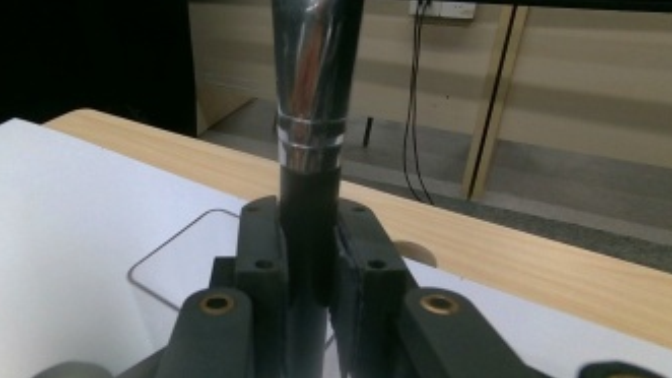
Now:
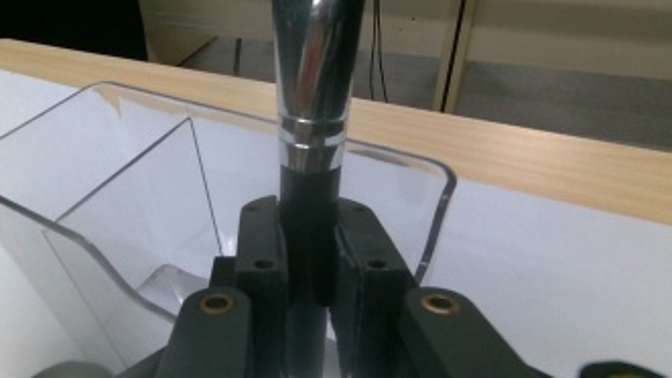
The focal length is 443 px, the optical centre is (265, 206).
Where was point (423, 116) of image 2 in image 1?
[452, 218]
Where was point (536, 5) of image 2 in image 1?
[567, 93]
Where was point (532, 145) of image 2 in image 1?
[544, 253]
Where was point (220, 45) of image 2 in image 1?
[261, 104]
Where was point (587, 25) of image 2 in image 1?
[617, 116]
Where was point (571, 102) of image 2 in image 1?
[603, 184]
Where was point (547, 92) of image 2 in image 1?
[578, 172]
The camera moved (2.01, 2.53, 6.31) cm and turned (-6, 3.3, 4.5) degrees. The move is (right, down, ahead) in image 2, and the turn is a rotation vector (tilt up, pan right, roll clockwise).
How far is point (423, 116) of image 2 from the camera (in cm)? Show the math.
In image 1: (452, 218)
Lens distortion: small
Corrected for the turn = (452, 218) rotated by (6, -3.3, -4.5) degrees = (422, 158)
Disparity in y = 158 - 116 = 42 px
Pixels from centre = 158 - 206 = -48 px
Depth = (focal length * move down - pixels from centre * move ahead) / disparity = (443 * 2.53 - (-48) * 6.31) / 42 = (1120.79 - (-302.88)) / 42 = 1423.67 / 42 = 33.9 cm
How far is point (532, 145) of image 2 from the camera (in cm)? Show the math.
In image 1: (544, 253)
Lens distortion: small
Corrected for the turn = (544, 253) rotated by (6, -3.3, -4.5) degrees = (510, 185)
Disparity in y = 185 - 145 = 40 px
Pixels from centre = 185 - 206 = -21 px
Depth = (focal length * move down - pixels from centre * move ahead) / disparity = (443 * 2.53 - (-21) * 6.31) / 40 = (1120.79 - (-132.51)) / 40 = 1253.3 / 40 = 31.3 cm
